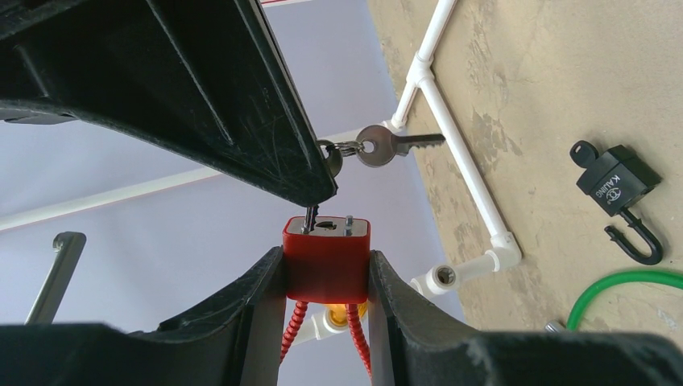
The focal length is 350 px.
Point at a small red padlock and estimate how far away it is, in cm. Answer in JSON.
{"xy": [325, 252], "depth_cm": 12.8}
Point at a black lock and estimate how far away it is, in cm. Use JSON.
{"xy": [618, 180], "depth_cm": 31.9}
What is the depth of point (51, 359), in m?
0.031
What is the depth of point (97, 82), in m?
0.101
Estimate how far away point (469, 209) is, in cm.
63.4
